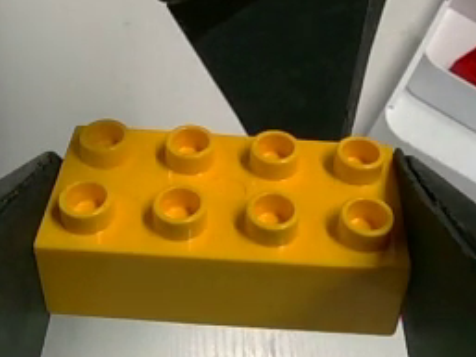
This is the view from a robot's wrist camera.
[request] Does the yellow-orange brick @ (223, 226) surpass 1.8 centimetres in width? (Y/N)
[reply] Y
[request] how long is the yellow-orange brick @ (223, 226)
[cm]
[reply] 6.3 centimetres
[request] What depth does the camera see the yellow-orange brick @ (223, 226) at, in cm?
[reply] 12.4 centimetres
